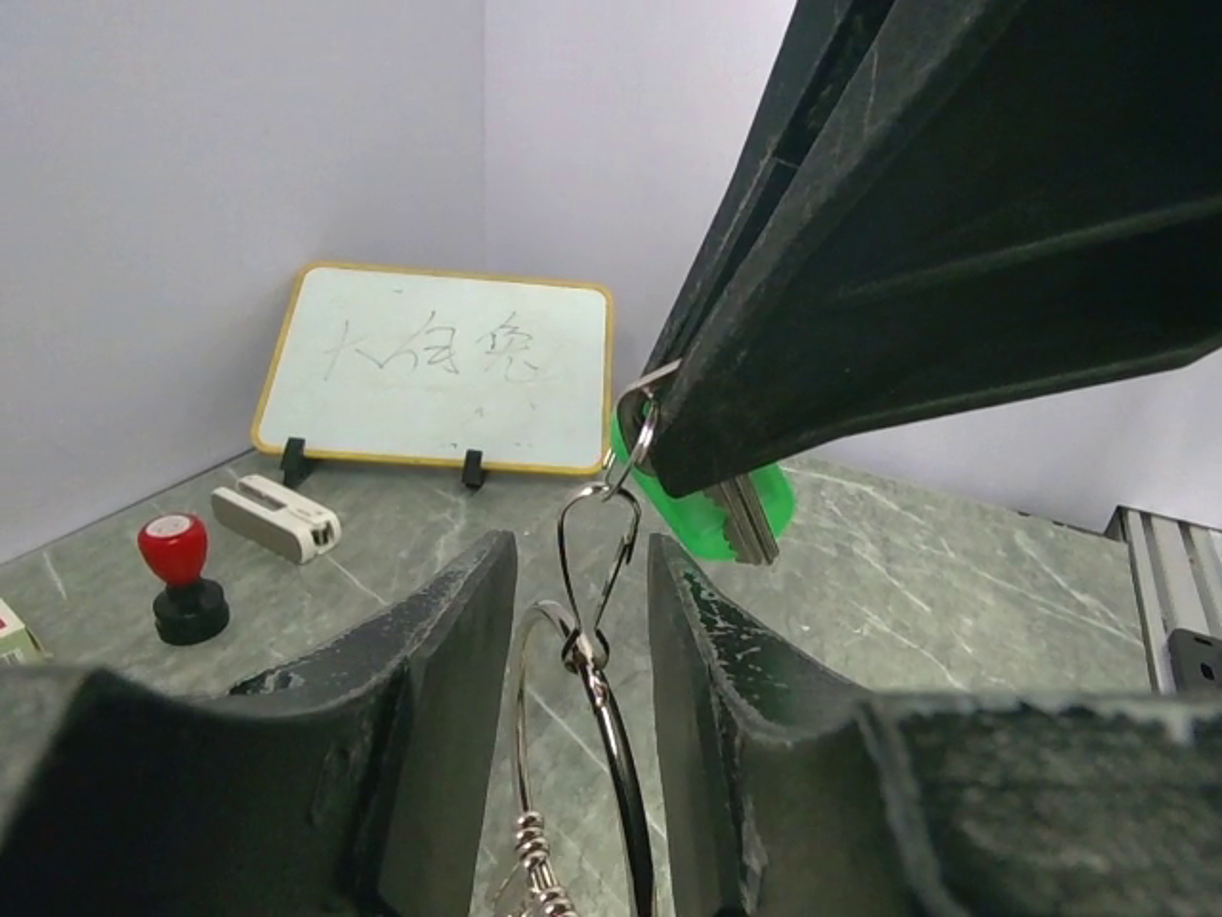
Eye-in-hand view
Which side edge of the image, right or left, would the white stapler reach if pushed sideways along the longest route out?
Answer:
right
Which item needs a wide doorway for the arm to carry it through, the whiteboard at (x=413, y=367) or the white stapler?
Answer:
the whiteboard
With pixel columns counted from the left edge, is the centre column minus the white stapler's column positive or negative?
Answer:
positive
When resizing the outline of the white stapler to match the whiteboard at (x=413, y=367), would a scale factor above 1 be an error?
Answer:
no
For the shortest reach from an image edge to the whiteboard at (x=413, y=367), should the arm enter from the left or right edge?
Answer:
left
